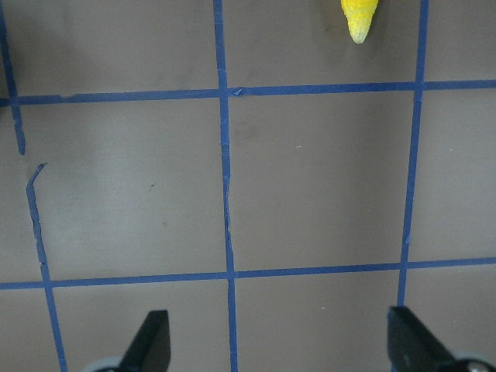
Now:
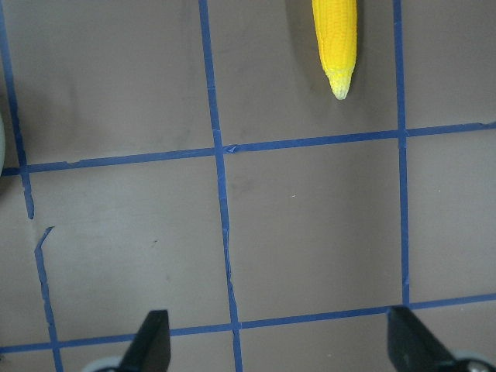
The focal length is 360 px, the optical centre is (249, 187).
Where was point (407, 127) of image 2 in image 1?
[425, 79]
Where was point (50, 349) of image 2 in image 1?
[43, 288]
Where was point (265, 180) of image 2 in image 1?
[270, 127]
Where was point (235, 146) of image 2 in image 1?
[241, 89]
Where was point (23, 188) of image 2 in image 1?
[14, 121]
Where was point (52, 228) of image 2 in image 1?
[44, 165]
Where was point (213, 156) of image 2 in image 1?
[217, 99]
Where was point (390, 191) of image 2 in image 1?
[400, 146]
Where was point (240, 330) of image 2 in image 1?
[236, 279]
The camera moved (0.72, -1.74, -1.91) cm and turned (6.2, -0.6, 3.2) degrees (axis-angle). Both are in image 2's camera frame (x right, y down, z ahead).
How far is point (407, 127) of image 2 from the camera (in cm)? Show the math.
Match in image 1: (425, 79)
Lens distortion: small
Without the rotation = (425, 79) rotated by (-6.2, 0.6, -3.2) degrees = (420, 110)
Parallax in y = 110 − 127 = -17 px
Pixels from centre = 110 − 187 = -77 px
Depth = (focal length × move down − pixels from centre × move ahead) ÷ parallax = (360 × (-1.74) − (-77) × (-1.91)) ÷ (-17) = (-626.4 − 147.07) ÷ (-17) = -773.47 ÷ (-17) = 45.5 cm
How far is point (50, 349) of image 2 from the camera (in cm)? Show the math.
Match in image 1: (43, 288)
Lens distortion: small
Without the rotation = (43, 288) rotated by (-6.2, 0.6, -3.2) degrees = (47, 343)
Parallax in y = 343 − 349 = -6 px, too small to triangulate
Depth by eye ≈ 48.5 cm
